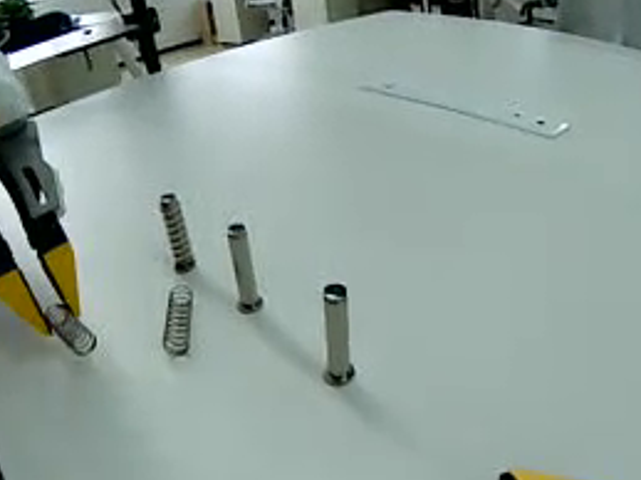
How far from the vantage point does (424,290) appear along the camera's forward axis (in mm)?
335

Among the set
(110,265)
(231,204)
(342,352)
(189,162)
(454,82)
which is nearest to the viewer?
(342,352)

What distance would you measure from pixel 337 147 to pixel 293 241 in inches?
7.10

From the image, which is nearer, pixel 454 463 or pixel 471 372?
pixel 454 463

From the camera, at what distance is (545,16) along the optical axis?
3793mm

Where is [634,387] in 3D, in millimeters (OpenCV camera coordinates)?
(178, 80, 245)

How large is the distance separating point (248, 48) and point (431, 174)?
72.2cm

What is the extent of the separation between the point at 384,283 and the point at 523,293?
93 mm

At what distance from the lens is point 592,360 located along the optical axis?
10.50 inches

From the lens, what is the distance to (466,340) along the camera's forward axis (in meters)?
0.294

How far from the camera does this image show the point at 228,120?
66.0 cm

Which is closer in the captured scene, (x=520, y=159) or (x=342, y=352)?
(x=342, y=352)

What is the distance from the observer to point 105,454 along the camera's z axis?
0.775 ft

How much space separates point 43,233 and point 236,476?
0.624 ft

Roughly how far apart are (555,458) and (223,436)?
16.5cm

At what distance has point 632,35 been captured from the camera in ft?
2.976

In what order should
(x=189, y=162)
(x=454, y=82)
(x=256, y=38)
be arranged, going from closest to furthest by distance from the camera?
(x=189, y=162), (x=454, y=82), (x=256, y=38)

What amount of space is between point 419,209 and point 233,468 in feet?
0.864

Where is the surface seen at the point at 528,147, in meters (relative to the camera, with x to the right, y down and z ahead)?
(0.220, -0.095, 0.512)

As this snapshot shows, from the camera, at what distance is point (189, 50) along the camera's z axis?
493.0cm

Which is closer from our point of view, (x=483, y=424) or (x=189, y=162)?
(x=483, y=424)

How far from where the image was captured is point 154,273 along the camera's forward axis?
1.230ft

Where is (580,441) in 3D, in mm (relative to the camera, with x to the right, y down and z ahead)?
(132, 98, 224)
